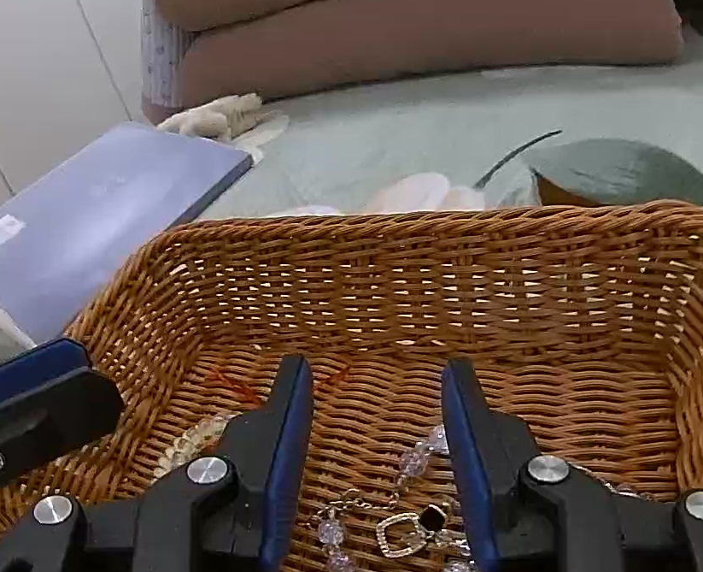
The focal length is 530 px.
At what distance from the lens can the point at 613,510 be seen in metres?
0.069

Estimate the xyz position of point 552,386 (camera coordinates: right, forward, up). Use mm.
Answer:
(78, 193, -41)

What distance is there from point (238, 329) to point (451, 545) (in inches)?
6.38

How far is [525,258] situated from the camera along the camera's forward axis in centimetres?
19.7

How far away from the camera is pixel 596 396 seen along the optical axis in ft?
0.598

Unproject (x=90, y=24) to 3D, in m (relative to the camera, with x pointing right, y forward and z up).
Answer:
(-0.694, 1.126, 0.662)

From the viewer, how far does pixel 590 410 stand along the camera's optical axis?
0.589ft

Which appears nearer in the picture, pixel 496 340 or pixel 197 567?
pixel 197 567

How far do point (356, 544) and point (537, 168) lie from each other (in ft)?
0.881

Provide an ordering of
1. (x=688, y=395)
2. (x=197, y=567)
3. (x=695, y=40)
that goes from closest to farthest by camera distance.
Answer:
(x=197, y=567) → (x=688, y=395) → (x=695, y=40)

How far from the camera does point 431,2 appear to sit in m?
0.461

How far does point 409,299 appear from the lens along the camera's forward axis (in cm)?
22.3

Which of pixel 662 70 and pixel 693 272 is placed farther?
pixel 662 70

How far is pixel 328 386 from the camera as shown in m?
0.228

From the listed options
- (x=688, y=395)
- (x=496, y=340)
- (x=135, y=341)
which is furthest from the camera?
(x=135, y=341)

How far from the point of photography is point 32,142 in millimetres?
1047

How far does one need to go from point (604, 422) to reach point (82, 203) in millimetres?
431

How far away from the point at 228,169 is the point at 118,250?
0.127 meters

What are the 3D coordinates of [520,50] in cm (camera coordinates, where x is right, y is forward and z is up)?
(16.5, 45.7, 22.8)

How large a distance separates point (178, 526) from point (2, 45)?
4.246 feet

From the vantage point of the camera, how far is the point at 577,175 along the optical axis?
31.4 centimetres

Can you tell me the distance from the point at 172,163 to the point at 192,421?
295mm

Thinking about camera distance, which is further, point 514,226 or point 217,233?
point 217,233
